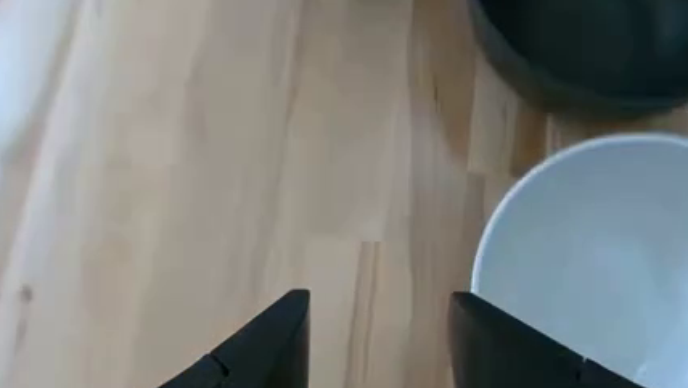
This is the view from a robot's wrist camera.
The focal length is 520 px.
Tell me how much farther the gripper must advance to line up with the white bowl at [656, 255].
150 mm
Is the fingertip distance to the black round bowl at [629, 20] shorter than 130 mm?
no
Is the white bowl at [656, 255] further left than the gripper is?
no
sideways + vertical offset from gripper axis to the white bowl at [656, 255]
right by 152 mm, then down by 49 mm
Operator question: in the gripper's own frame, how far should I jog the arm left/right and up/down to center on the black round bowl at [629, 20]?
right by 158 mm, then up by 66 mm
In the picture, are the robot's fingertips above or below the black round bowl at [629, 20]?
below
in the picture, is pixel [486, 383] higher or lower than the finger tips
lower
